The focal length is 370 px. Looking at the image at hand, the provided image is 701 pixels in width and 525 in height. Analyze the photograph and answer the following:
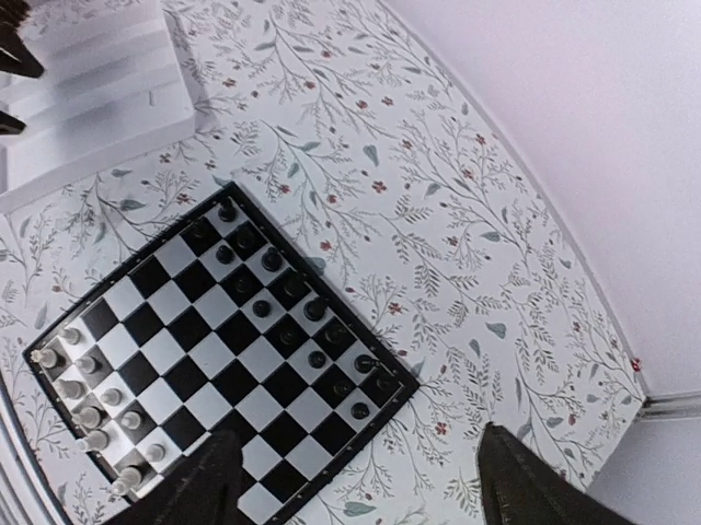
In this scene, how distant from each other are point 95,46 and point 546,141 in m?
0.673

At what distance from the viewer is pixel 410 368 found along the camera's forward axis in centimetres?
36.8

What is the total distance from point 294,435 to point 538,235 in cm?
40.0

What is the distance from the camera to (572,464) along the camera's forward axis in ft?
1.239

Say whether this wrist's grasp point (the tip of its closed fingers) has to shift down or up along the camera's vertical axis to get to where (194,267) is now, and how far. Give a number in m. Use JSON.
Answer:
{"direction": "up", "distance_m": 0.045}

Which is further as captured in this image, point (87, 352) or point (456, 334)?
point (456, 334)

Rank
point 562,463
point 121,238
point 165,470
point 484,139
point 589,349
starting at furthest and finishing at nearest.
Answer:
point 484,139 > point 589,349 > point 562,463 > point 121,238 > point 165,470

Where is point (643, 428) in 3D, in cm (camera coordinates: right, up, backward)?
(48.2, -27.9, -44.4)

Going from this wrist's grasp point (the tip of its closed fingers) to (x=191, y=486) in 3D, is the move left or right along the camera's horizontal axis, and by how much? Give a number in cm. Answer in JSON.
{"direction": "left", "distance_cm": 3.7}

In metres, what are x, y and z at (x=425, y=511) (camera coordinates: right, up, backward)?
(0.076, -0.259, -0.321)

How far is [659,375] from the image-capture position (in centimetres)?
44.5

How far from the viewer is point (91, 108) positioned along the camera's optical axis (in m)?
0.360

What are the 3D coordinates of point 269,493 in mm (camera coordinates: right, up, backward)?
(-72, -206, -280)

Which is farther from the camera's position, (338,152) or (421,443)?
(338,152)

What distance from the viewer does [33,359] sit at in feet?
0.837

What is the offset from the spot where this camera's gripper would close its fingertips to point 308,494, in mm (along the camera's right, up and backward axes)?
(-41, -159, -195)

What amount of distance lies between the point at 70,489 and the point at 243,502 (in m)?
0.177

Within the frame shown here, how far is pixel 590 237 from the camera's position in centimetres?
48.1

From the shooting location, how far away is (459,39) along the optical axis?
506 mm

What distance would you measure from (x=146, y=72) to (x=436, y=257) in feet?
1.361

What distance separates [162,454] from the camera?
10.45 inches

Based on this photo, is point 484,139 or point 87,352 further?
point 484,139

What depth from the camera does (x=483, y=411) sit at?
372 mm

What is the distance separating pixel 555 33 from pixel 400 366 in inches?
17.98

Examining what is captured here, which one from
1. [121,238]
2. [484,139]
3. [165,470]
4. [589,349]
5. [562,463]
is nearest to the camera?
[165,470]

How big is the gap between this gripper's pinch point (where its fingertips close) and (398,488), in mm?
293

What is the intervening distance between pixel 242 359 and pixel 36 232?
27.2 centimetres
